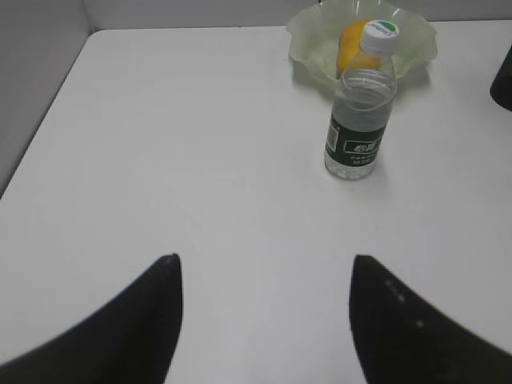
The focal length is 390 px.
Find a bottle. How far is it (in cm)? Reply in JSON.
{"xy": [366, 87], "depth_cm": 36.2}
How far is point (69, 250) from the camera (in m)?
0.394
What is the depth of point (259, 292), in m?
0.360
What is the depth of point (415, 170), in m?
0.456
